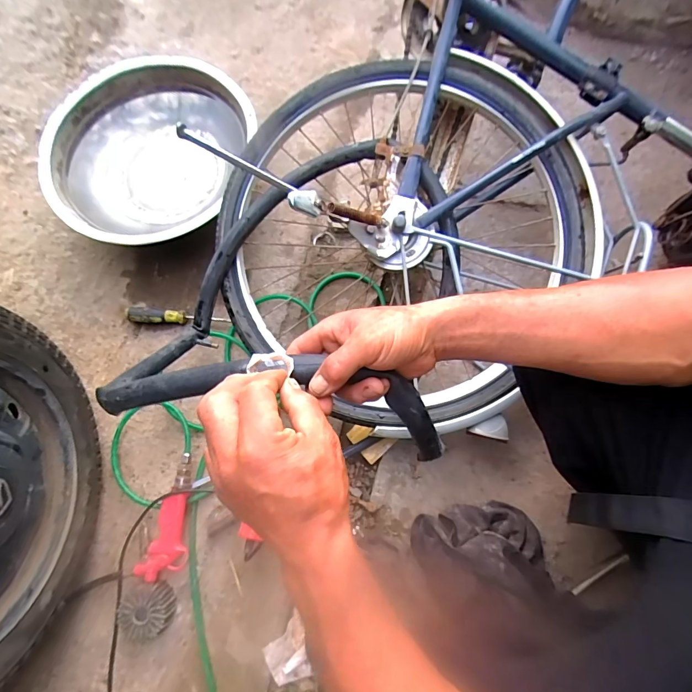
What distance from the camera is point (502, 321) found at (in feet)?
1.103

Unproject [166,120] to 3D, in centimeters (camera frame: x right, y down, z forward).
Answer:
(-34.5, -43.4, 76.9)

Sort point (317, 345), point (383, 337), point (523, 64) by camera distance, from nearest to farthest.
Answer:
point (383, 337) < point (317, 345) < point (523, 64)

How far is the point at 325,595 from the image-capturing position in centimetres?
24.4

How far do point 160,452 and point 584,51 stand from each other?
121.2 cm

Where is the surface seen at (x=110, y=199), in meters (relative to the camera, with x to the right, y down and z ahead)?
(-0.436, -0.271, 0.741)

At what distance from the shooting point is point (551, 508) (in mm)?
618

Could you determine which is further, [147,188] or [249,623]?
[147,188]

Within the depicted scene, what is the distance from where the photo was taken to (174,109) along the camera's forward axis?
30.22 inches

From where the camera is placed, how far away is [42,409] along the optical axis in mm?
541

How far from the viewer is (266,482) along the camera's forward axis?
0.813ft

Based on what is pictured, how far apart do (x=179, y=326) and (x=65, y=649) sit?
0.508 metres

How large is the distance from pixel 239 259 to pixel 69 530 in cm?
45.5

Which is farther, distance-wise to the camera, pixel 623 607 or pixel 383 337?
pixel 623 607

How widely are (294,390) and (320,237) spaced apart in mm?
508

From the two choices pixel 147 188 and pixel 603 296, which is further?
pixel 147 188

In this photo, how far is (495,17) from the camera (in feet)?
2.148

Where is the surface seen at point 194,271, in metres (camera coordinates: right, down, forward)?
(-0.280, -0.138, 0.740)

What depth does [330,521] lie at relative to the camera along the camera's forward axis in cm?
25.5

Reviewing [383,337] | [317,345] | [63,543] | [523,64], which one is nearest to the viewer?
[383,337]

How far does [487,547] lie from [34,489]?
1.873ft

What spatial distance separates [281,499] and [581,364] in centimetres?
26.4

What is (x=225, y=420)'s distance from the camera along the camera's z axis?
0.271 metres
